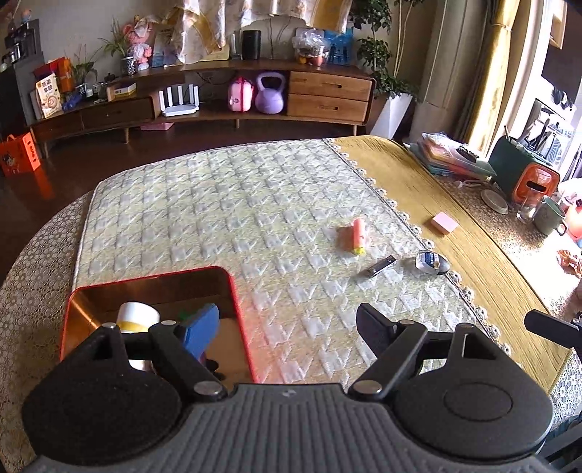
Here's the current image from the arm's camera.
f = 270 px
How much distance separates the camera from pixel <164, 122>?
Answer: Around 147 cm.
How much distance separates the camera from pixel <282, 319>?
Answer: Around 29 cm.
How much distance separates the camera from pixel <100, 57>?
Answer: Around 126 cm.
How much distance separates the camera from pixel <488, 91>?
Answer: Around 106 cm.
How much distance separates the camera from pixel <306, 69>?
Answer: Around 134 cm.
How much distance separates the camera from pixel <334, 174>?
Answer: Around 50 cm.
